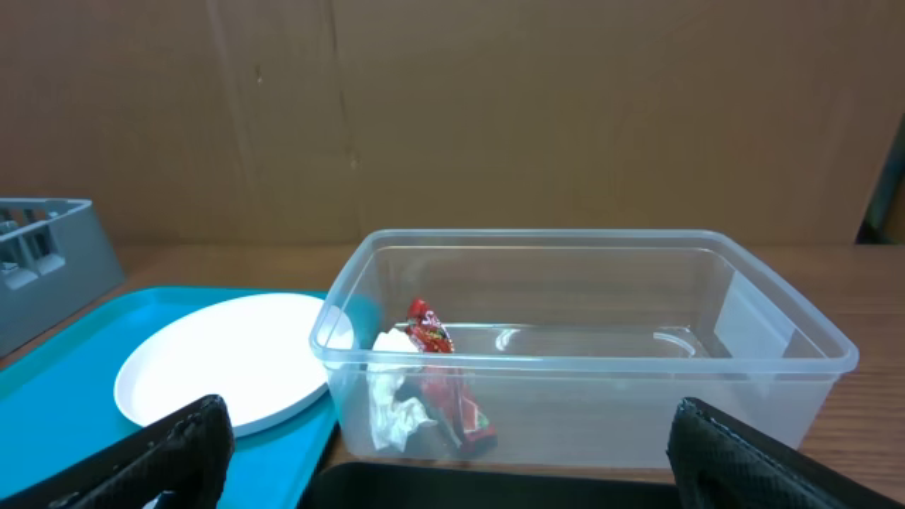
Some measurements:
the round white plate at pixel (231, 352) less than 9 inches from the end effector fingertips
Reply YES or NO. NO
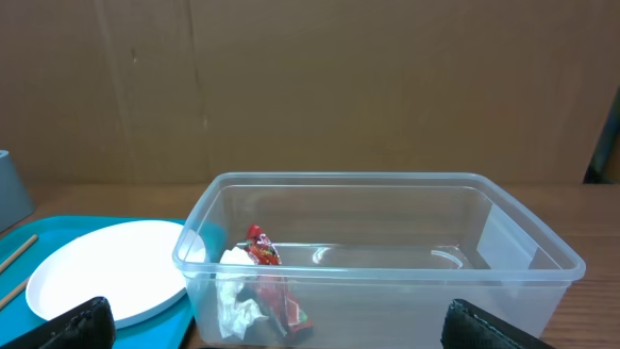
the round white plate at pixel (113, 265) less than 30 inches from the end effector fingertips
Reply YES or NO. YES
